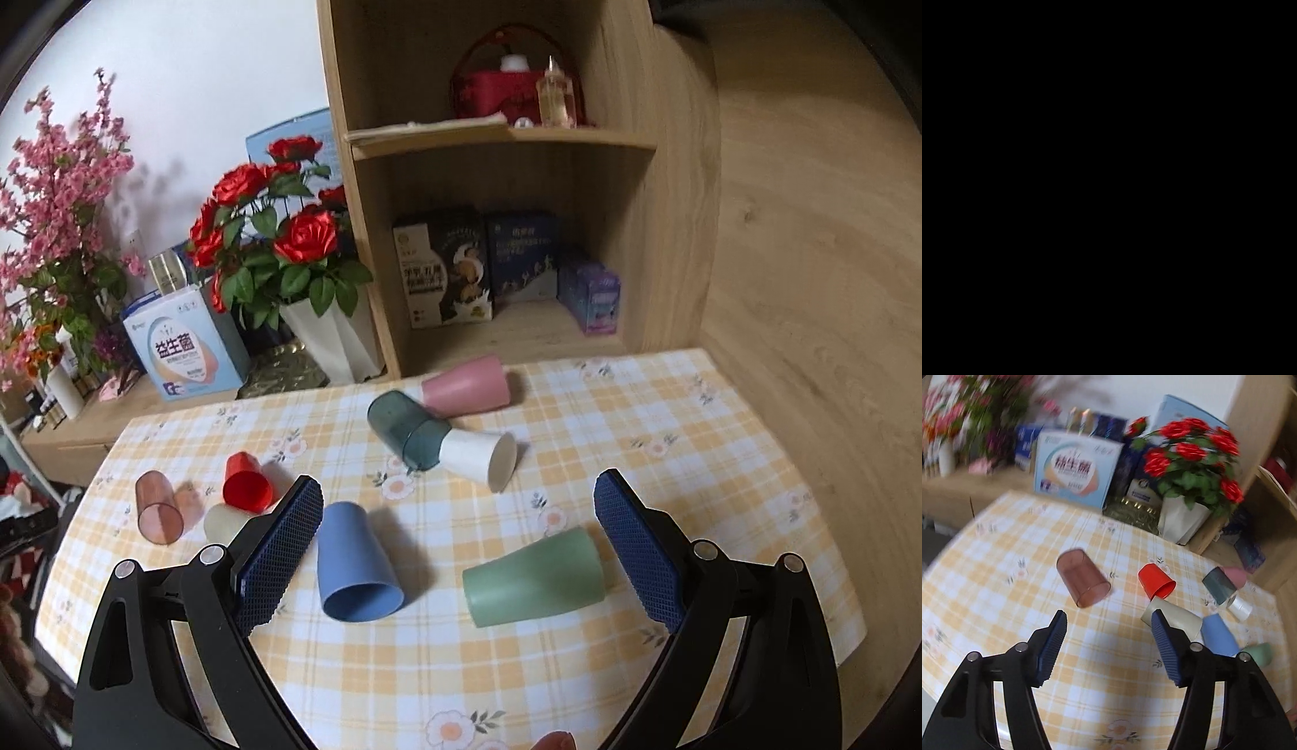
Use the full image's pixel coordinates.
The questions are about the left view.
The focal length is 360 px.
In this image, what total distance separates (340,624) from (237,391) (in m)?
0.55

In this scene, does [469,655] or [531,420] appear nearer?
[469,655]

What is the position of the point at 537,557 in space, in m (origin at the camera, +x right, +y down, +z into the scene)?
(0.062, 0.132, 0.245)

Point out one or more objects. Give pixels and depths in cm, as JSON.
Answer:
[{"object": "pink cup", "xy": [467, 383], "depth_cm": 44.8}, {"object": "white cup", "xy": [481, 459], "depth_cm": 34.6}, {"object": "dark teal cup", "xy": [406, 430], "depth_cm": 38.4}, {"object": "table", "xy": [663, 415], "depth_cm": 42.9}, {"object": "blue cup", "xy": [358, 562], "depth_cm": 25.4}, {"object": "green cup", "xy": [534, 577], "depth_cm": 23.3}]

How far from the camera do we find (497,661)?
8.97 inches

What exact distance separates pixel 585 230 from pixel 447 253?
0.32m

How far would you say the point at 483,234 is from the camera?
64.0 cm

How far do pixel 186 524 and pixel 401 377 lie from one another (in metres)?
0.40

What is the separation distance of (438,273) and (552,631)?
24.28 inches

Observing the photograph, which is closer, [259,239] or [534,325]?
[259,239]

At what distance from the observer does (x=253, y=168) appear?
0.32 meters

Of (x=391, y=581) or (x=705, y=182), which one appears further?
(x=705, y=182)

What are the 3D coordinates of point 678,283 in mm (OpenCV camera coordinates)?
(360, -163, 477)

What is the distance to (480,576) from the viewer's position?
248mm

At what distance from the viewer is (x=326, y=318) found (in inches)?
19.65

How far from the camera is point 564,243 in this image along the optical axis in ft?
2.51

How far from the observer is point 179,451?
479 mm

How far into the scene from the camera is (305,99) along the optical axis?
0.56 metres
